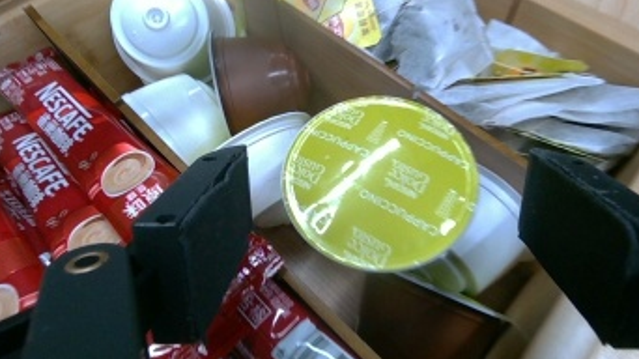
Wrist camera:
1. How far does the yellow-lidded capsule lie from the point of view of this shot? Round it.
approximately 11 centimeters
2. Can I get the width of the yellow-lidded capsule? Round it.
approximately 5 centimeters
